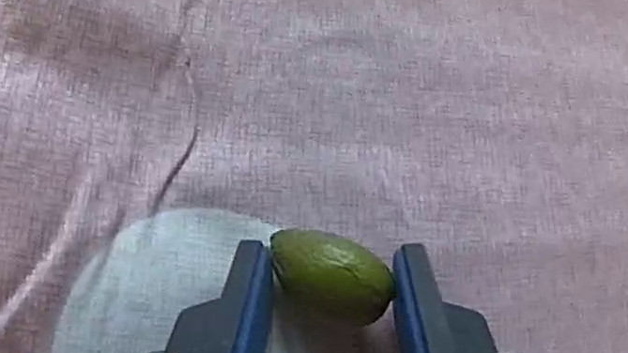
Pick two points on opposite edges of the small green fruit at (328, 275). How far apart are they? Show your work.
Physical size ~ 1.6 cm
Endpoints: (315, 312), (343, 237)
Size in the image = sqrt((343 - 315)**2 + (312 - 237)**2) = 80 px
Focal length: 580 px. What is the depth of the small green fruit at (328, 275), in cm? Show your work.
Distance = focal length * physical size / size in the image = 580 * 1.6 / 80 = 11.6 cm
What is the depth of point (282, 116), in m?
0.14
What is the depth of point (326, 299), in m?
0.11
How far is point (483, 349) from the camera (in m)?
0.09
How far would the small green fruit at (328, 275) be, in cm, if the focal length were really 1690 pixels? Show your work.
Distance = focal length * physical size / size in the image = 1690 * 1.6 / 80 = 33.8 cm
